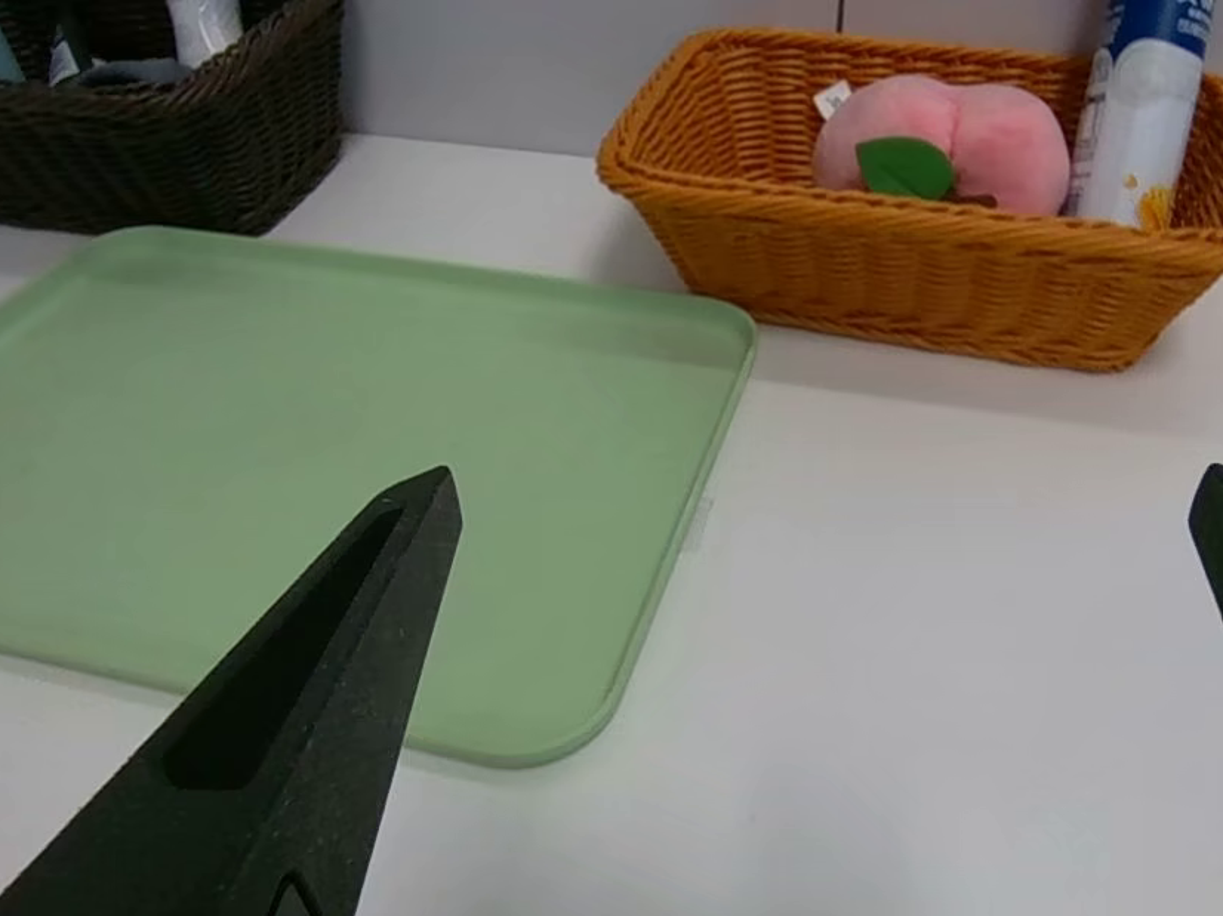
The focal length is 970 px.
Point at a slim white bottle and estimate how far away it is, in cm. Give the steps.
Pixel: (1149, 61)
Opposite edges: (1088, 96), (1192, 118)
Size in the image = √((1192 − 1088)² + (118 − 96)²) = 106 px
Actual size ≈ 4.8 cm
Distance from the camera = focal length × actual size ÷ size in the image = 970 × 4.8 ÷ 106 = 43.9 cm
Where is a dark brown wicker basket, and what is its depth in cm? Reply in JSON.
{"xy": [202, 153], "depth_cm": 48.9}
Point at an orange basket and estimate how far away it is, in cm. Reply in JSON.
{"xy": [964, 278], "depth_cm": 42.4}
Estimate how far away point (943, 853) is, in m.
0.289
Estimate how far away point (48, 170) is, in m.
0.505
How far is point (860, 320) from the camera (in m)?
0.467
